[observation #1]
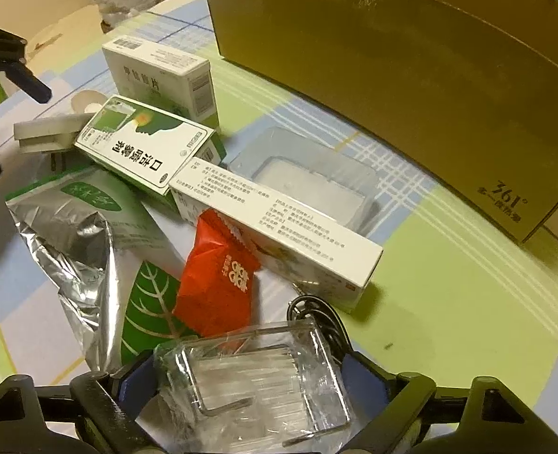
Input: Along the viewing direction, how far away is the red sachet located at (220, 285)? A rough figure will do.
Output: 17 cm
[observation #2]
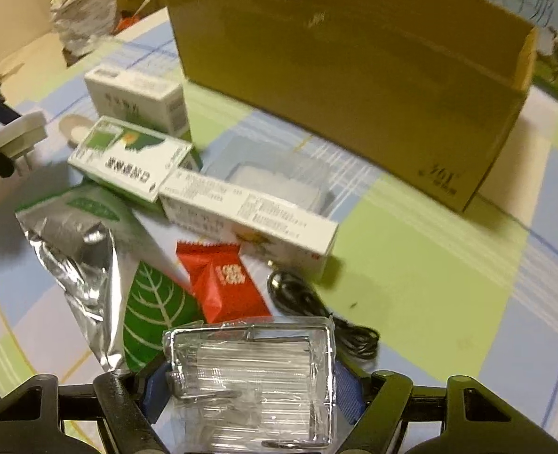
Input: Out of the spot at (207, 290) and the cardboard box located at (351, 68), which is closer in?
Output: the spot at (207, 290)
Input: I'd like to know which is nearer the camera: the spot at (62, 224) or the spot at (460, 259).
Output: the spot at (62, 224)
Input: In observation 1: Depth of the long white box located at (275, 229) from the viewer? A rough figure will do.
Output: 18 cm
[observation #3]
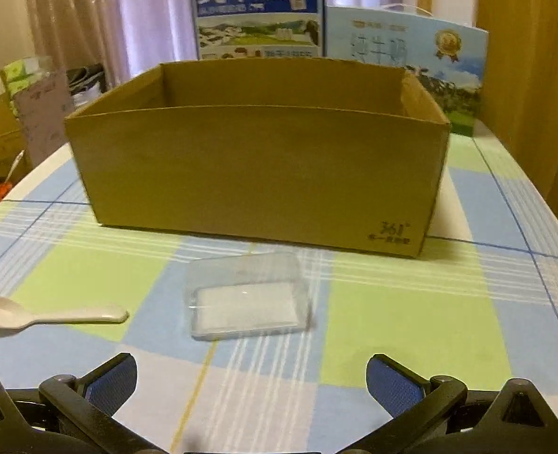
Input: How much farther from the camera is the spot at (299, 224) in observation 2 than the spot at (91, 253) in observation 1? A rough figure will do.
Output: 6 cm
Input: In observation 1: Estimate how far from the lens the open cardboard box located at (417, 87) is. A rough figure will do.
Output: 21 cm
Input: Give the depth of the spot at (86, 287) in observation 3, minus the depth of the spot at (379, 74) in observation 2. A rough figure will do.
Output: 5 cm
